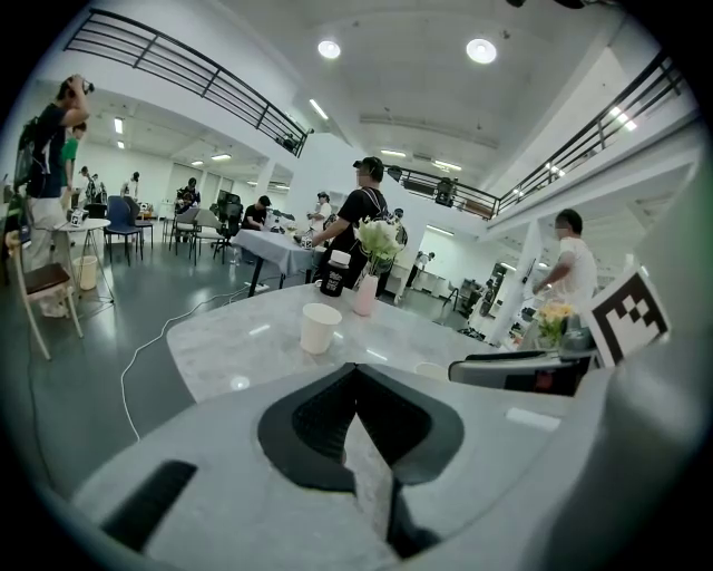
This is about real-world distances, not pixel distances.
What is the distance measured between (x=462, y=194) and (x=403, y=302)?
4.025m

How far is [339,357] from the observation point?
30.5 centimetres

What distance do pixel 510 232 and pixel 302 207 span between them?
5.125 m

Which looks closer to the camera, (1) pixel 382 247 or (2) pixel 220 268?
(1) pixel 382 247

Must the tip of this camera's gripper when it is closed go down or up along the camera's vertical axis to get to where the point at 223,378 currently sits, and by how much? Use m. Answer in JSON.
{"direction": "down", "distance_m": 0.078}

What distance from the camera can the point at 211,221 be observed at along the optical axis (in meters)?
2.070

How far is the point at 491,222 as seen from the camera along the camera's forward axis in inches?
146.14

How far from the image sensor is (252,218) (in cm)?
266.7

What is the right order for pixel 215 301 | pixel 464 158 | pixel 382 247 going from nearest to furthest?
pixel 382 247 → pixel 215 301 → pixel 464 158

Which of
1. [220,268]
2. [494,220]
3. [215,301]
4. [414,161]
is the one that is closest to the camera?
[215,301]

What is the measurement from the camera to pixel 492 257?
470.1 cm

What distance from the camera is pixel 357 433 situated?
16.8 centimetres

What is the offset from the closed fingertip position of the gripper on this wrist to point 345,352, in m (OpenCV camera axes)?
(-0.028, 0.092, 0.214)

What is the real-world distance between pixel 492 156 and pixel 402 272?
6034 mm

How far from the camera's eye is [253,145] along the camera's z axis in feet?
9.304

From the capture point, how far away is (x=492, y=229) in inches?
146.14

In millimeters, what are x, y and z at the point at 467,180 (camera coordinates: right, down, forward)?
(4768, -4336, 5810)

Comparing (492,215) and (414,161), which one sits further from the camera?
(414,161)

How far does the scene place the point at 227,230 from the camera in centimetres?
263.8

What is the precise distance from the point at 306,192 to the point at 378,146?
5280 millimetres

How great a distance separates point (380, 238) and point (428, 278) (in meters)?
5.536

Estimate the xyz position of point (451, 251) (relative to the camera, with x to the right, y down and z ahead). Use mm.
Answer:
(3204, -995, 5160)

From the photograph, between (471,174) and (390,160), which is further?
(390,160)

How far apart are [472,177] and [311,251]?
26.325 ft

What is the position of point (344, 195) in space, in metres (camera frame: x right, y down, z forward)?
(-0.265, -2.012, 3.709)

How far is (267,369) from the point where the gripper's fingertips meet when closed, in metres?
0.197

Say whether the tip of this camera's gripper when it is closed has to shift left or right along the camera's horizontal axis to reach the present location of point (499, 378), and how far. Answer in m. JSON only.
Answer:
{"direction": "right", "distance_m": 0.106}
